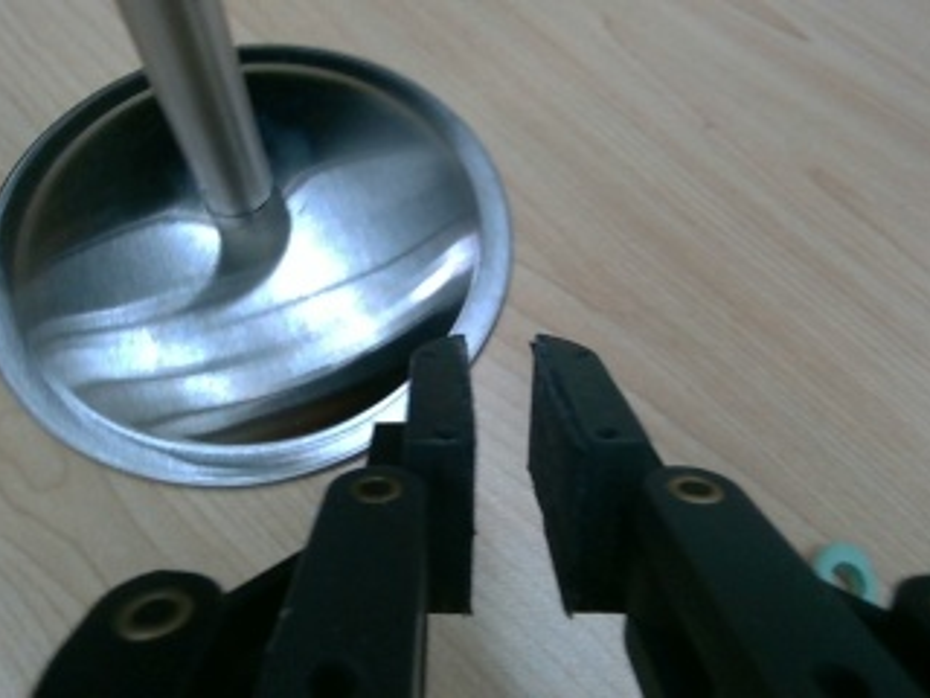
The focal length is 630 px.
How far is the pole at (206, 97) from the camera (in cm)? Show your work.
Real span ≈ 1.7 cm
Edge pixels: (167, 114), (242, 83)
Span in pixels = √((242 − 167)² + (114 − 83)²) = 81 px
Distance = focal length × real span ÷ span in pixels = 630 × 1.7 ÷ 81 = 13.2 cm
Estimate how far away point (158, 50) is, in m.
0.120
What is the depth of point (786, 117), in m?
0.214
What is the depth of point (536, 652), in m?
0.140
